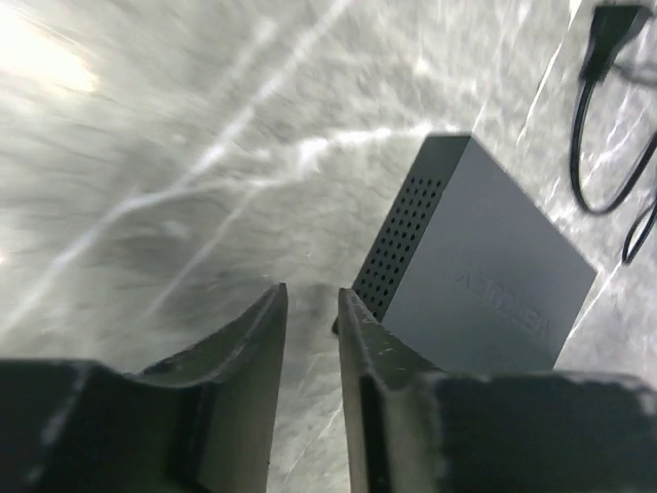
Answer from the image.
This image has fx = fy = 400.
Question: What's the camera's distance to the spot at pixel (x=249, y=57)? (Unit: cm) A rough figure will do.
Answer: Its depth is about 13 cm.

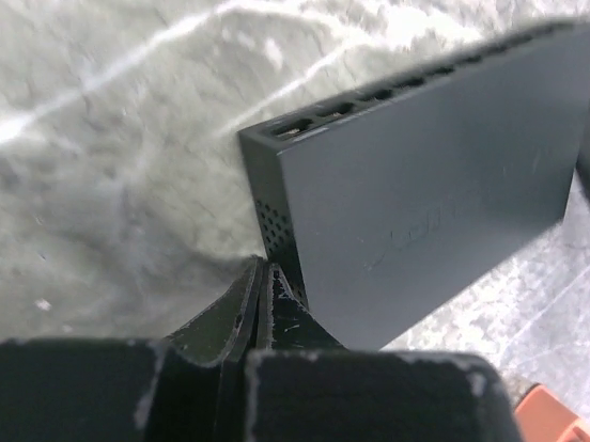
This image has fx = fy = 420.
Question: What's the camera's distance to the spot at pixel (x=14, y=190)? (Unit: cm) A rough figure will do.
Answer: Its depth is about 10 cm.

